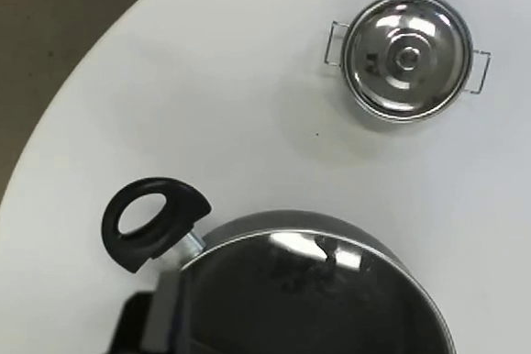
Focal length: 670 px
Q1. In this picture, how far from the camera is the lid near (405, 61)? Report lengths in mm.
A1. Roughly 524mm.

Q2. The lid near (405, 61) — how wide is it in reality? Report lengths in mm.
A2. Roughly 97mm.

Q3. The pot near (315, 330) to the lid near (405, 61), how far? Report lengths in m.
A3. I'd say 0.220m.

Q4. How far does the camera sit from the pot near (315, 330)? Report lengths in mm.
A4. Somewhere near 513mm.

